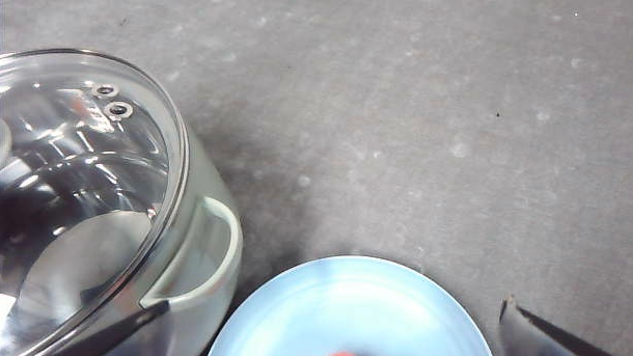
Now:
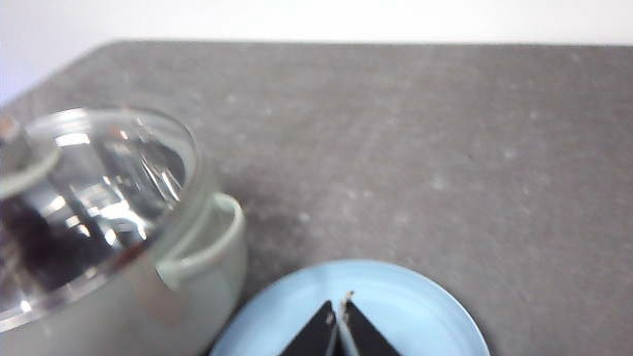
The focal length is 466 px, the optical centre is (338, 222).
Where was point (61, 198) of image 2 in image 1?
[21, 162]
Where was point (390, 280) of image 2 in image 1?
[400, 280]
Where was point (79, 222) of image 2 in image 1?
[45, 186]
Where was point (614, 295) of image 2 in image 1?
out of view
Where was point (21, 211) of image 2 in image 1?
out of view
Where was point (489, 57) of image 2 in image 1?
out of view
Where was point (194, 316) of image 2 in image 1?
[186, 334]
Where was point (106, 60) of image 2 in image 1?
out of view
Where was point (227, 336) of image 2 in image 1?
[222, 337]
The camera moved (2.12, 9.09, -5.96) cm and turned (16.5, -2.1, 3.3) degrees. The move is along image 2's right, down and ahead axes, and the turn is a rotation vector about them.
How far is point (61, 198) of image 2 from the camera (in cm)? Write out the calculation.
Same point in image 1: (21, 162)
Lens distortion: small
With the camera's turn undone = (21, 162) rotated by (-16.5, 2.1, -3.3) degrees = (43, 315)
Shift in y = 315 - 198 = 117 px
Pixels from centre = 315 - 222 = 93 px
Depth = (focal length · move down - pixels from centre · move ahead) / shift = (466 · 9.09 - 93 · (-5.96)) / 117 = (4235.94 - (-554.28)) / 117 = 4790.22 / 117 = 40.9 cm
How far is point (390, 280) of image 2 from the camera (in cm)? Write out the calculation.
Same point in image 1: (400, 280)
Lens distortion: small
With the camera's turn undone = (400, 280) rotated by (-16.5, 2.1, -3.3) degrees = (431, 422)
Shift in y = 422 - 280 = 142 px
Pixels from centre = 422 - 222 = 200 px
Depth = (focal length · move down - pixels from centre · move ahead) / shift = (466 · 9.09 - 200 · (-5.96)) / 142 = (4235.94 - (-1192)) / 142 = 5427.94 / 142 = 38.2 cm
